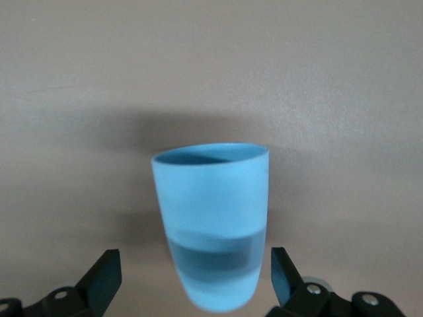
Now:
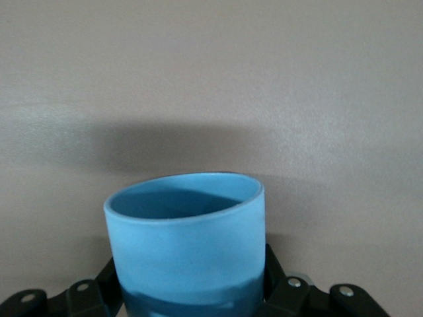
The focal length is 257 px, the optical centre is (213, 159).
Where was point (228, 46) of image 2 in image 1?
[239, 41]
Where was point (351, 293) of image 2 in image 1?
on the gripper
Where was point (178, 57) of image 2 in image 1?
[194, 50]
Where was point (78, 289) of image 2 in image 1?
on the gripper
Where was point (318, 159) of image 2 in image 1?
[314, 142]
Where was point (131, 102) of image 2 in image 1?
[153, 89]
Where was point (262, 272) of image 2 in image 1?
on the gripper
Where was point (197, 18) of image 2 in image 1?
[212, 16]
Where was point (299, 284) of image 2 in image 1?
on the gripper
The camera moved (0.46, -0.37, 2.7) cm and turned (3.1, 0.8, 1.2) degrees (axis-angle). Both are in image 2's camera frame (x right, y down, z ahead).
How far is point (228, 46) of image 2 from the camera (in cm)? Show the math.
Match in image 1: (239, 41)
Lens distortion: small
With the camera's turn undone = (239, 41) rotated by (-3.1, -0.8, -1.2) degrees = (233, 57)
Disparity in y = 57 - 46 = 11 px
Pixels from centre = 57 - 159 = -102 px
Depth = (focal length * move down - pixels from centre * move ahead) / disparity = (257 * (-0.37) - (-102) * 2.7) / 11 = (-95.09 - (-275.4)) / 11 = 180.31 / 11 = 16.4 cm
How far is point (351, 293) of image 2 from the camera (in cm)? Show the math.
Match in image 1: it moves with the camera, so can't triangulate
Depth by eye ≈ 9.8 cm
